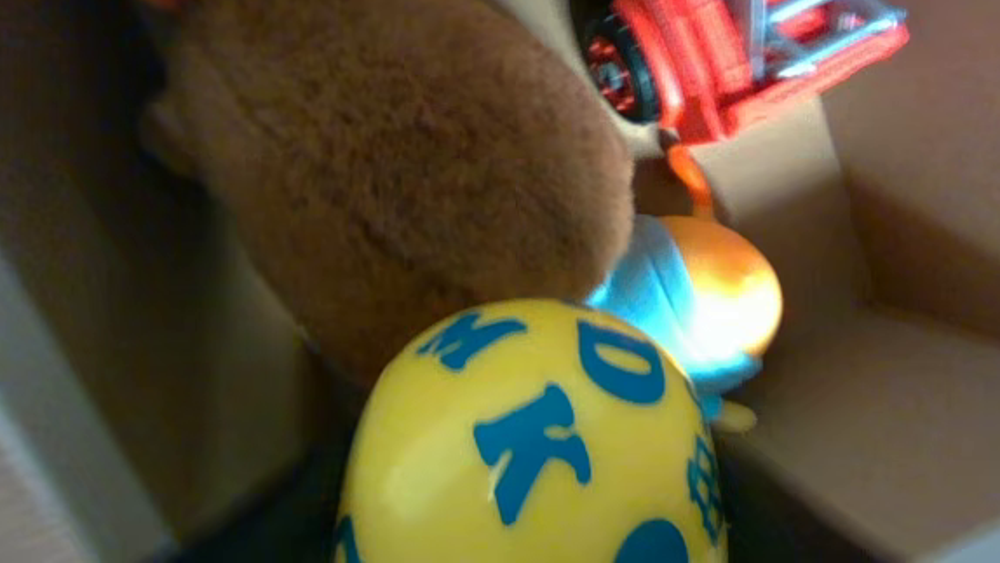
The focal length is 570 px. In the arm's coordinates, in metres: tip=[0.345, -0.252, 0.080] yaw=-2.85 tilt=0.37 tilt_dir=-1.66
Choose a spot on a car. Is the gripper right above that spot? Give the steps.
Car: pixel (746, 21)
Going straight down, the gripper lands at: (515, 450)
Gap right in the image ≈ 0.052 m
Gap up in the image ≈ 0.079 m
Image right, in the arm's axes = (cos(yaw), sin(yaw)) = (cos(-2.85), sin(-2.85)) = (-0.958, -0.287)
Image up, in the arm's axes = (-sin(yaw), cos(yaw)) = (0.287, -0.958)
Move = gap right * image right + gap up * image up = 0.052 * (-0.958, -0.287) + 0.079 * (0.287, -0.958) = (-0.027, -0.091) m
Target = tip + move = (0.345, -0.252) + (-0.027, -0.091) = (0.318, -0.343) m
Distance to move = sqrt((-0.027)^2 + (-0.091)^2) = 0.095 m
Lined up (within 0.02 m)? 0.095 >= 0.02, so no
